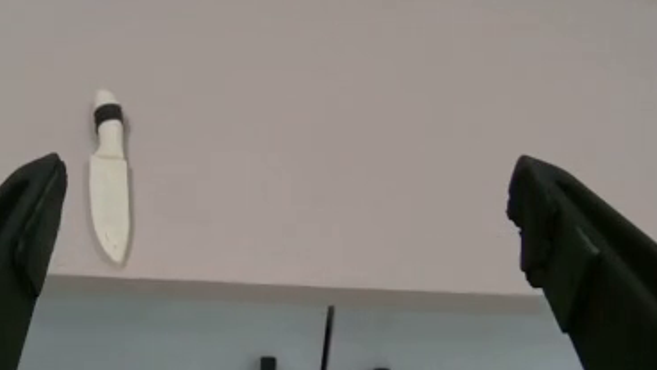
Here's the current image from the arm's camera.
> How far is the spot at [211, 236] from where the picture was taken? Round it. Write numbers in words.
Thirty-six centimetres.
> How far from the camera would you say the spot at [356, 11] is? Round it. Write numbers in words.
Sixty-three centimetres.
> Please report the distance between the lens and the spot at [83, 59]. Round it. Write numbers in words.
Fifty-two centimetres.
> What's the range from the camera to the spot at [573, 258]? Round it. Write numbers in words.
Eleven centimetres.
> How much distance separates the camera from the spot at [91, 27]? Round it. Write numbers in words.
Fifty-seven centimetres.
> what depth is the spot at [284, 92] at
Round it. Write numbers in words.
Forty-nine centimetres.
> From where this photo was taken, how far away is the spot at [538, 59]? Round it. Write numbers in words.
Fifty-six centimetres.
